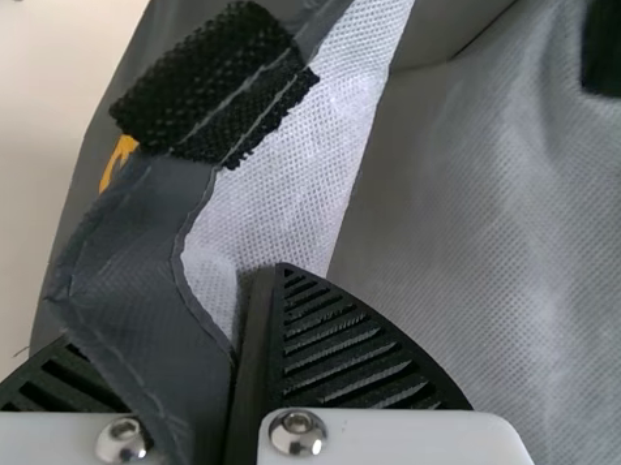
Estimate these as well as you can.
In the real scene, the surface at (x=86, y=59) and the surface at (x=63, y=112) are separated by 7.4 cm, point to point.
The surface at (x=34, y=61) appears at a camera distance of 52.2 cm.
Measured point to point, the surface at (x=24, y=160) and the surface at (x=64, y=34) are 16.2 cm apart.
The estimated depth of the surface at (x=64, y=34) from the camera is 54.5 cm.
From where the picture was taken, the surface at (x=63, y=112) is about 51.4 cm away.
